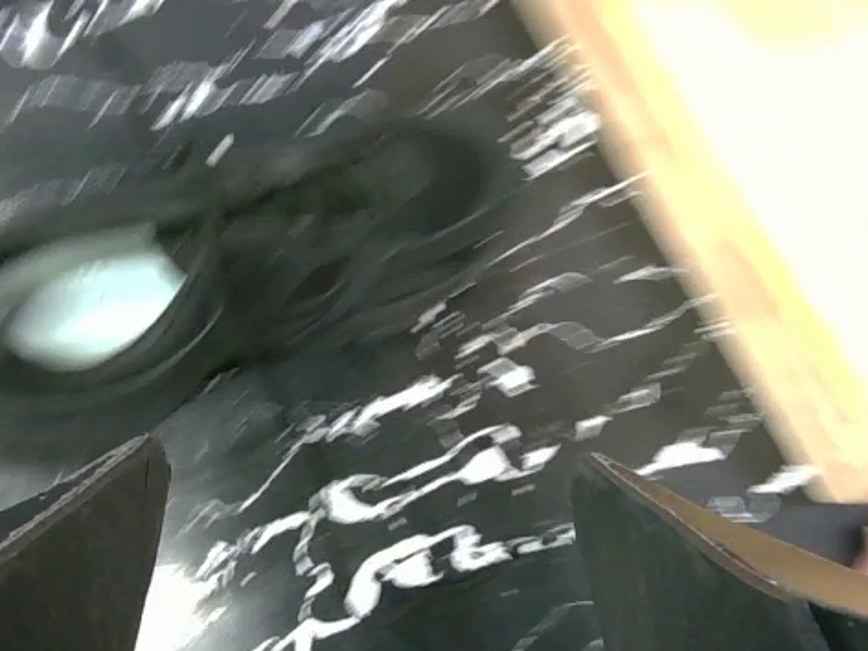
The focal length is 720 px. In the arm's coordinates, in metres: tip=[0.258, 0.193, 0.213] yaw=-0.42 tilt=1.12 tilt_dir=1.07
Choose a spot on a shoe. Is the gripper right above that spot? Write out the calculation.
Shoe: at (61, 339)
Spot straight below the gripper: (296, 518)
Gap right in the picture: about -0.097 m
Gap up in the picture: about 0.066 m
Picture right, in the arm's axes = (cos(yaw), sin(yaw)) = (cos(-0.42), sin(-0.42)) = (0.913, -0.408)
Picture up, in the arm's axes = (-sin(yaw), cos(yaw)) = (0.408, 0.913)
Move = gap right * picture right + gap up * picture up = -0.097 * (0.913, -0.408) + 0.066 * (0.408, 0.913) = (-0.062, 0.100) m
Goal = tip + move = (0.258, 0.193) + (-0.062, 0.100) = (0.196, 0.293) m
Distance to move = sqrt((-0.062)^2 + 0.100^2) = 0.118 m
Lined up (within 0.02 m)? 0.118 >= 0.02, so no
